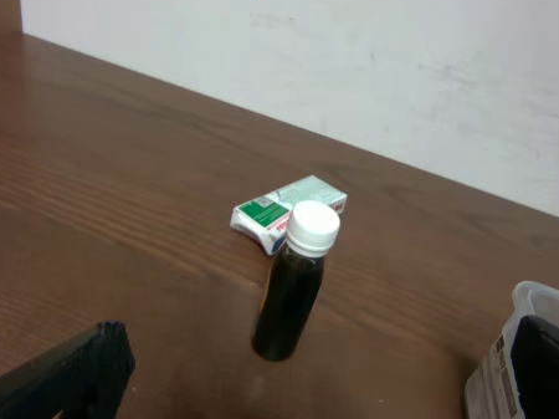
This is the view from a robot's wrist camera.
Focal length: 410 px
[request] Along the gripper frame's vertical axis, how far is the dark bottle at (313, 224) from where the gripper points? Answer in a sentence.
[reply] The gripper's vertical error to the dark bottle at (313, 224), expressed in its own frame, is 4 cm down.
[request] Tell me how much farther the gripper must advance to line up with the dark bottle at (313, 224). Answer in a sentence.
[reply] The forward offset of the dark bottle at (313, 224) from the gripper's fingertips along the approach axis is 13 cm.
